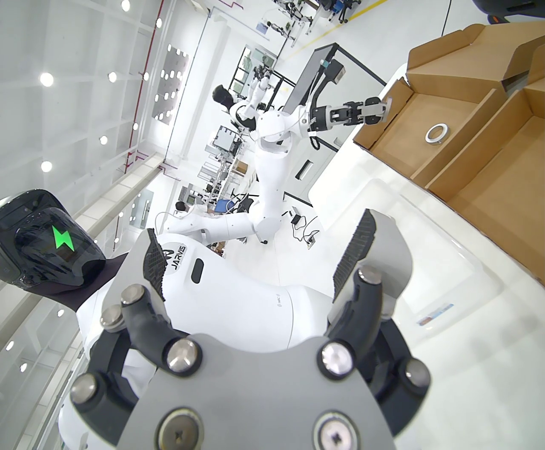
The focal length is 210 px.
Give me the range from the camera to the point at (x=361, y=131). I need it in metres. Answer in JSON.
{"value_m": 0.65}
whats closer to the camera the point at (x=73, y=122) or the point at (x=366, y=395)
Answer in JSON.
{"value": "point at (x=366, y=395)"}
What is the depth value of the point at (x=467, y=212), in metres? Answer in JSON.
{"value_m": 0.35}
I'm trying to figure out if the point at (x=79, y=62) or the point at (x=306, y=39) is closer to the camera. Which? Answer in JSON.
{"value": "point at (x=79, y=62)"}
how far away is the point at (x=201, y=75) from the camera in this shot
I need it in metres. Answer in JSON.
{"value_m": 4.57}
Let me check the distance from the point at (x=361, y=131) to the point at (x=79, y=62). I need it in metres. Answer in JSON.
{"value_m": 4.31}
